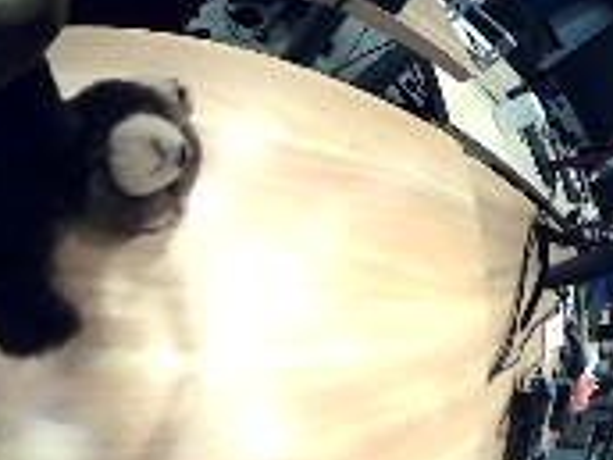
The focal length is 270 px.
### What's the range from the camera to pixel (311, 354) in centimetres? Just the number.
18.9

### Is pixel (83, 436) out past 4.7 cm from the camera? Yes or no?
yes

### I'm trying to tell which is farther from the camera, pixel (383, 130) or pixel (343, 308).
pixel (383, 130)

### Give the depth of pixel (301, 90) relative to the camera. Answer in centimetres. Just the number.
24.7

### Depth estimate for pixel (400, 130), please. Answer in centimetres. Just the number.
30.5

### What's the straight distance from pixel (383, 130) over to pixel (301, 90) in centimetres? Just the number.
10.3

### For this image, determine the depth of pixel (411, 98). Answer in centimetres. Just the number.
132.7

